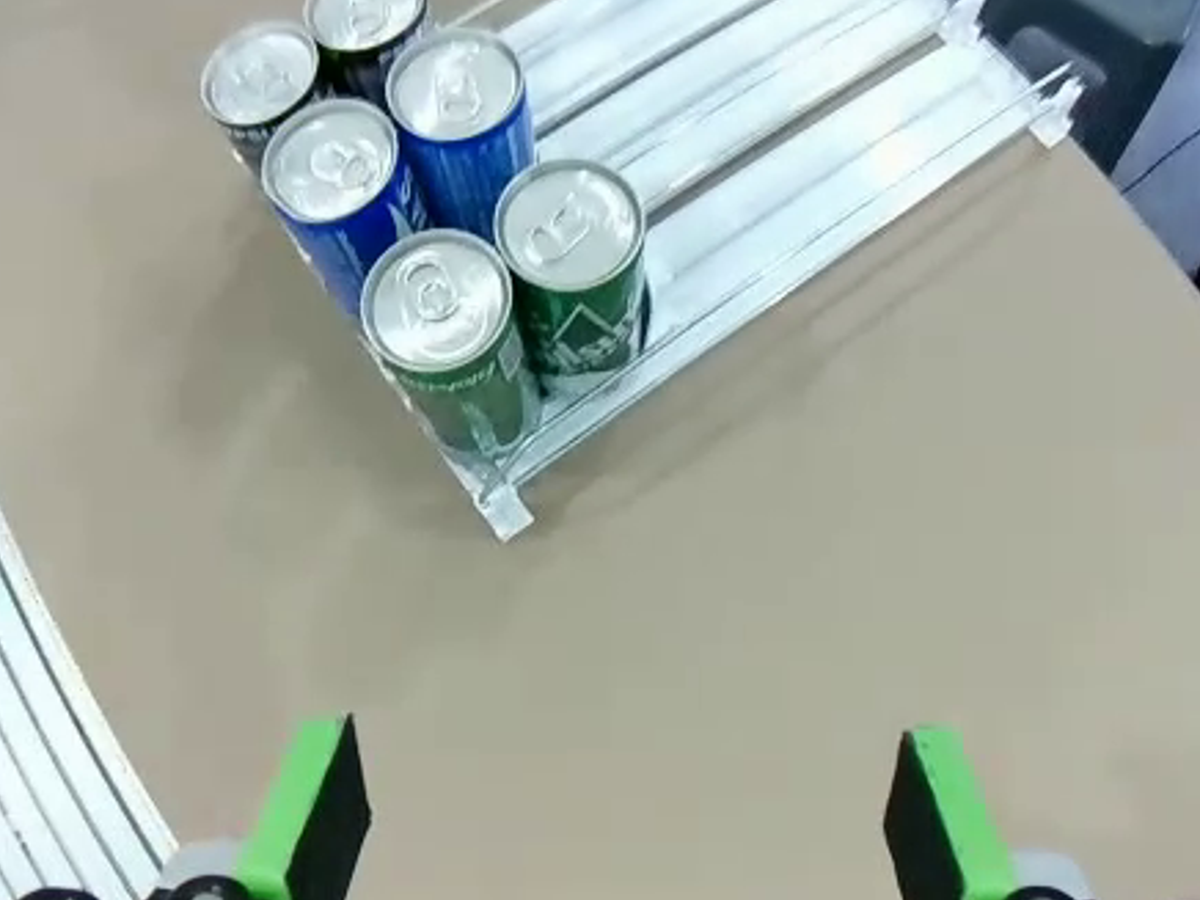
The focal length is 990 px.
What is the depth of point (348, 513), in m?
0.460
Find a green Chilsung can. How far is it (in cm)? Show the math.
Location: (436, 301)
Endpoints: (383, 361), (514, 330)
Apparent span = √((514 − 383)² + (361 − 330)²) = 135 px
Real span ≈ 4.6 cm
Distance from the camera = focal length × real span ÷ apparent span = 990 × 4.6 ÷ 135 = 33.7 cm
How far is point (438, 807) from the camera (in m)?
0.430
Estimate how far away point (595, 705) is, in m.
0.438
